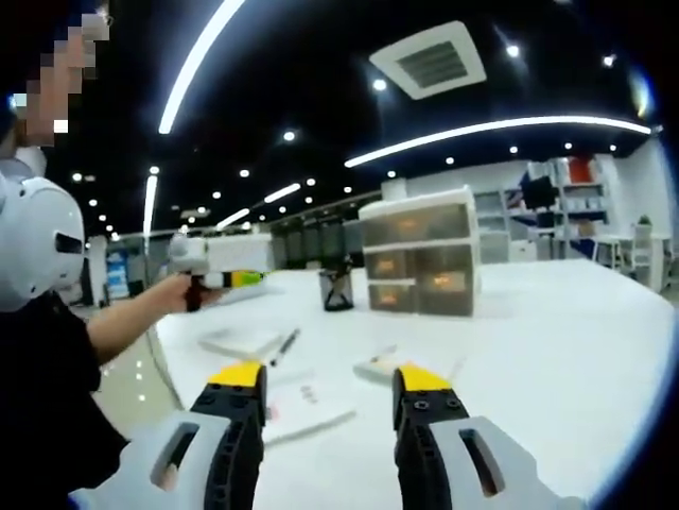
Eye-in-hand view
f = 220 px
Depth of the spot at x=474, y=168 from the viewer? Report lengths in centimeters. -> Looks like 421 centimetres.
I need to know which of the spot at x=452, y=337 and the spot at x=385, y=268 is farther from the camera. -> The spot at x=385, y=268 is further.
How much distance separates the camera from the spot at x=307, y=299? Report lengths in centimeters. -> It's roughly 74 centimetres from the lens.
depth of the spot at x=493, y=170
Report lengths in centimeters. -> The spot at x=493, y=170 sits about 389 centimetres away.
What's the camera's distance to the spot at x=169, y=173? Report lengths in centimeters. -> Estimated at 317 centimetres.
how far is it the spot at x=493, y=170 to the spot at x=474, y=168
Report lengths in centimeters. -> I'd say 49 centimetres.
Checking: how far is the spot at x=515, y=236 from my camera right now? Report lengths in centimeters. -> Its depth is about 357 centimetres.
